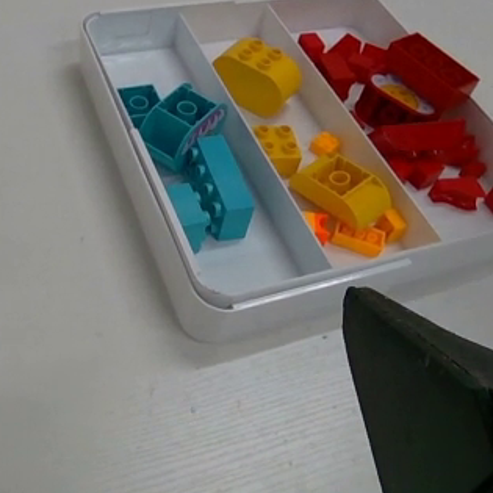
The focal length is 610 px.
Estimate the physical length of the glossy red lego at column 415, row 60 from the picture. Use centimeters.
6.8
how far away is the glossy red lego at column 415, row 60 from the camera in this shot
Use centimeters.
45.0
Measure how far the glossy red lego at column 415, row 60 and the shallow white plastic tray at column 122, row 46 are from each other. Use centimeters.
22.5
